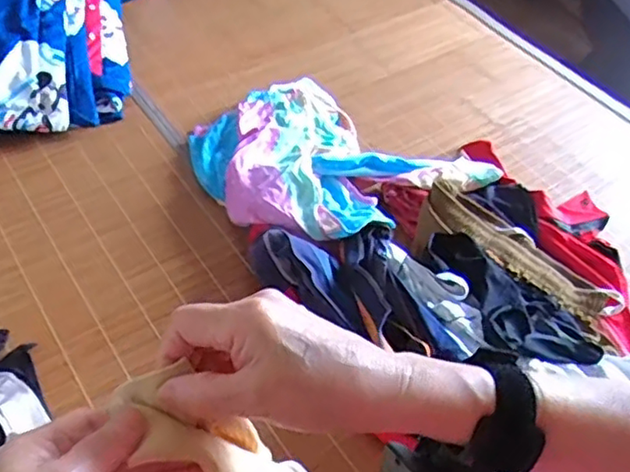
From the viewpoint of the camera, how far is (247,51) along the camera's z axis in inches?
60.65

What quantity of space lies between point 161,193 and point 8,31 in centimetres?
46.2

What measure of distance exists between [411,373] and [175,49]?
4.364 feet

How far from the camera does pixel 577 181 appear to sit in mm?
1268

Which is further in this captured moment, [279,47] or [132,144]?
[279,47]

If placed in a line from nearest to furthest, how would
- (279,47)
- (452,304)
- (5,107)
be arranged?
(452,304), (5,107), (279,47)

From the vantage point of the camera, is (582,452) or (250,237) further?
(250,237)

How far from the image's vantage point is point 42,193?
109.8cm

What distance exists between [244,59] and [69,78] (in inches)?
18.10

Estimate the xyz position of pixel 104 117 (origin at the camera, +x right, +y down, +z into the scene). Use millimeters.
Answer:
(-413, -233, 1218)

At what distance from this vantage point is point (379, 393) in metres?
0.293

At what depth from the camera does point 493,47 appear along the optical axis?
1620 mm

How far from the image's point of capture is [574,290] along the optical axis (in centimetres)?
97.9

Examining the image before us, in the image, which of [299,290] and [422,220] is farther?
[422,220]

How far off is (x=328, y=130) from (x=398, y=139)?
185mm

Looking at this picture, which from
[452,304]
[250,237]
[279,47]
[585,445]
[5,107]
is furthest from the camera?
[279,47]

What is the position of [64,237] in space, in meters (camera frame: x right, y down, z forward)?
(-0.416, 0.002, 1.033)

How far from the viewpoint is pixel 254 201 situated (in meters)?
1.026

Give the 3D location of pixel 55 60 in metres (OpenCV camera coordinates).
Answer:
(-0.502, -0.340, 1.205)

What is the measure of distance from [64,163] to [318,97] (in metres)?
0.520

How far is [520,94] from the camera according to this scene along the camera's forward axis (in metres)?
1.516

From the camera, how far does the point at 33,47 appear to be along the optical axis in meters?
1.202

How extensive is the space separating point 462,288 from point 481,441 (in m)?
0.611
